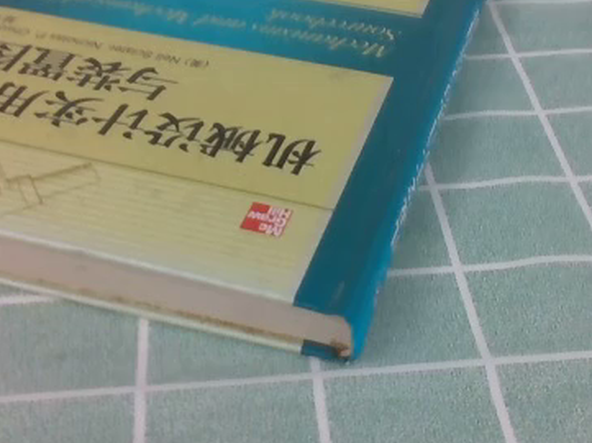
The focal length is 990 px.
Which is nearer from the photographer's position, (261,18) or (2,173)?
(2,173)

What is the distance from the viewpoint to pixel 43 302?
30.7cm

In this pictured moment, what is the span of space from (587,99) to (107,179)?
7.55 inches

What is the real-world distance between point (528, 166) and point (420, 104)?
47 millimetres

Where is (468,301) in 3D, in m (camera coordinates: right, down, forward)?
(0.053, 0.025, 0.305)

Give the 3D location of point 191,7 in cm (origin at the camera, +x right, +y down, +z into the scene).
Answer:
(-4.2, -8.5, 40.0)

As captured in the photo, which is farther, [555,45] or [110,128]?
[555,45]

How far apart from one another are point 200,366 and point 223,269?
0.029m

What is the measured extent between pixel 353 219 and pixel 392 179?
0.077 feet

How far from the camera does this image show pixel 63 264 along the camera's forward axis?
297 millimetres

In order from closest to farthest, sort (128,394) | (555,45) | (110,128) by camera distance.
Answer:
(128,394) → (110,128) → (555,45)

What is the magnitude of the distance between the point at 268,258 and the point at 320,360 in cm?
3.3

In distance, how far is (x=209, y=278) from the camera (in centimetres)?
28.1

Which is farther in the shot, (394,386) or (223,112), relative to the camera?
(223,112)

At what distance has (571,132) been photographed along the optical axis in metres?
0.372

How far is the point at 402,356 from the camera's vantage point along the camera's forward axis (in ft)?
0.944

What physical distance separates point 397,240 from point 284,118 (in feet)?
0.187

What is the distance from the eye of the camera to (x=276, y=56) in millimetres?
371

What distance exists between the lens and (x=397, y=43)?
1.240 feet

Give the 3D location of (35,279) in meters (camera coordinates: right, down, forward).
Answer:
(-0.080, 0.018, 0.308)

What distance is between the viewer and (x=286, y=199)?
306mm

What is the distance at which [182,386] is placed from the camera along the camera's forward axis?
0.920 feet

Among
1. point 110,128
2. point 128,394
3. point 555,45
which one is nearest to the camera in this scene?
point 128,394
